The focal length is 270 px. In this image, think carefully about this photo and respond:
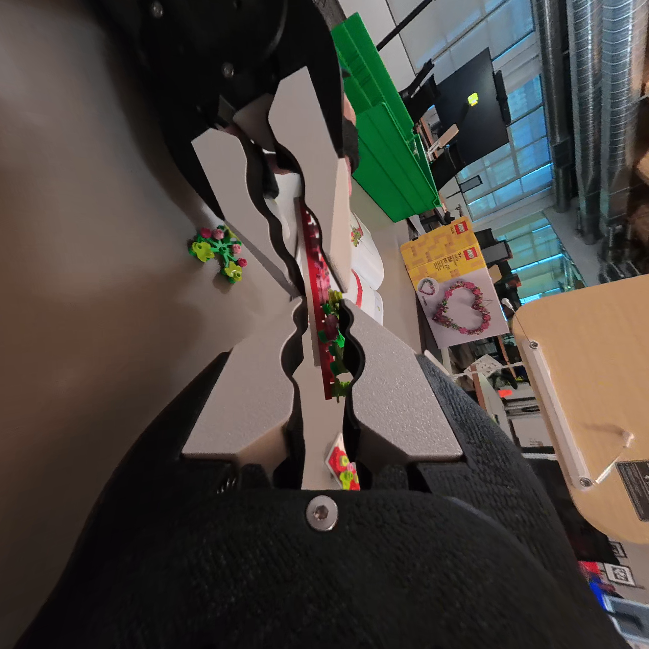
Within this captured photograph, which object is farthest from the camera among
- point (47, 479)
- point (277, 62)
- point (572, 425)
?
point (572, 425)

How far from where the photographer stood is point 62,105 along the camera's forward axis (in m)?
0.147

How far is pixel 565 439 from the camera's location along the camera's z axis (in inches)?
15.12

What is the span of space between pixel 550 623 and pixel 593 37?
21.069 ft

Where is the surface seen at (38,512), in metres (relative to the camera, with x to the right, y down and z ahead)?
(-0.106, 0.070, 0.101)

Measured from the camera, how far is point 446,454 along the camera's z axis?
64 millimetres

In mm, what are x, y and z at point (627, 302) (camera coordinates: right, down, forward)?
(455, -34, 410)

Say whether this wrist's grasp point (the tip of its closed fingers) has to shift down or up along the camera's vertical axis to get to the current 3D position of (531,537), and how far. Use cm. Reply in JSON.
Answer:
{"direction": "down", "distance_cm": 5.3}

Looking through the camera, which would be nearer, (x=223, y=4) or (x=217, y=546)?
(x=217, y=546)

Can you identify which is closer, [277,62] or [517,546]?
[517,546]

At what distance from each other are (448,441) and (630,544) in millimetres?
7181

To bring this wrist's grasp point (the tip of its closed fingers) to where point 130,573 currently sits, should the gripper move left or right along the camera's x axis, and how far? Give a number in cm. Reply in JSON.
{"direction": "left", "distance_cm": 3.0}

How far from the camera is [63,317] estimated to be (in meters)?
0.122

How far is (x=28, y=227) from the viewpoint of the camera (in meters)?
0.122

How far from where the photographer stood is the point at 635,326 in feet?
1.311

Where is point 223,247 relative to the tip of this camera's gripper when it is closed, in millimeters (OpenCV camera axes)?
(-75, -43, 49)

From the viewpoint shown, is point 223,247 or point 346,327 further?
point 223,247

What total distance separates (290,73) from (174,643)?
0.581 ft

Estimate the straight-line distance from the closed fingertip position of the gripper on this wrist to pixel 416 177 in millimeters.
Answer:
459

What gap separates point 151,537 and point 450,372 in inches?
27.02

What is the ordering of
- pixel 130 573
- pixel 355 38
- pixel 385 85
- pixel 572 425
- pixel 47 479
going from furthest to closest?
pixel 385 85 → pixel 355 38 → pixel 572 425 → pixel 47 479 → pixel 130 573

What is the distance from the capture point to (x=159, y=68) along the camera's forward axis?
0.426 feet

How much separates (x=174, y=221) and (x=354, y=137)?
0.410 ft

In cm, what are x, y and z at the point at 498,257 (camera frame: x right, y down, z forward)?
(225.0, -86.8, 352.3)

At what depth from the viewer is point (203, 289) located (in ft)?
0.602

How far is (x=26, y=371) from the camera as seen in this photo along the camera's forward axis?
109 mm
